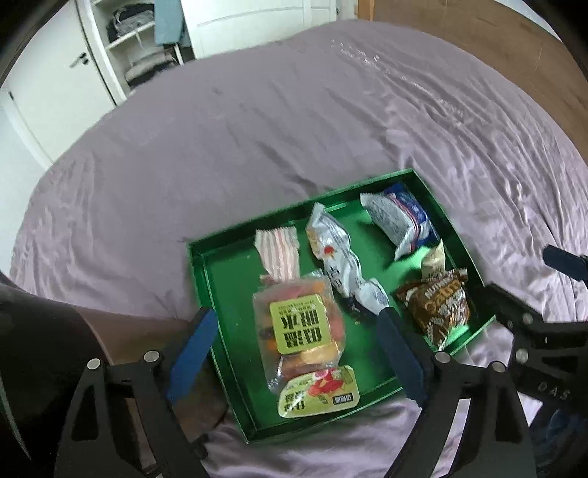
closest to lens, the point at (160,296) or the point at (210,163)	The point at (160,296).
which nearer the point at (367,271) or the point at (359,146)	The point at (367,271).
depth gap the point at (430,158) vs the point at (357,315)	7 centimetres.
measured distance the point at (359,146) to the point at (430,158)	11 centimetres.
